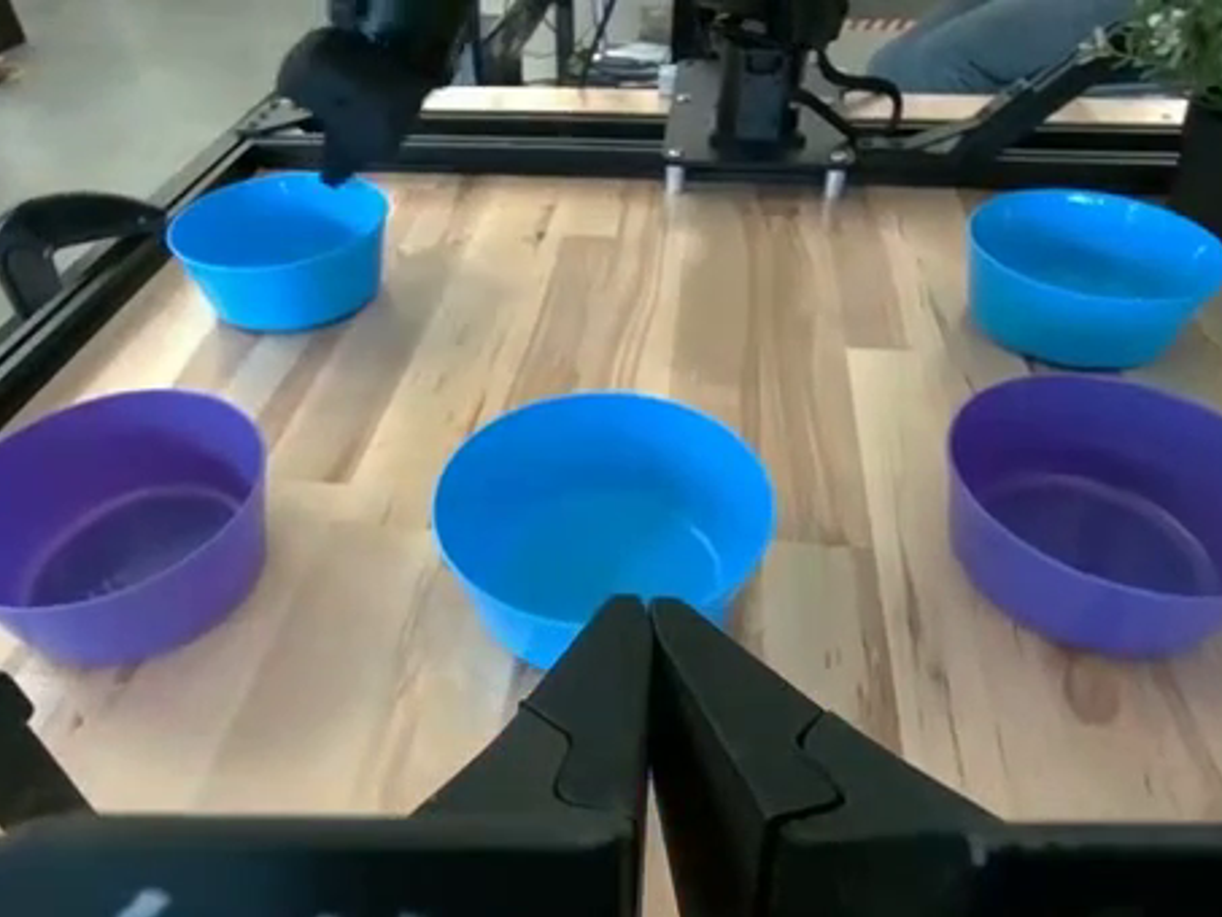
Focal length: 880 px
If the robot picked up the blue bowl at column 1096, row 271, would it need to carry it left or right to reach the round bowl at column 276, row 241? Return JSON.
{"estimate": "left"}

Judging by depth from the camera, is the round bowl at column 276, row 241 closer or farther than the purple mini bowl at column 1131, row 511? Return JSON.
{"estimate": "farther"}

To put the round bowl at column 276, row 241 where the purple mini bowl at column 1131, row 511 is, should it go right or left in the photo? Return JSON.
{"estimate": "right"}

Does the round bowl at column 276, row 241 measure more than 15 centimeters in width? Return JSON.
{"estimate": false}

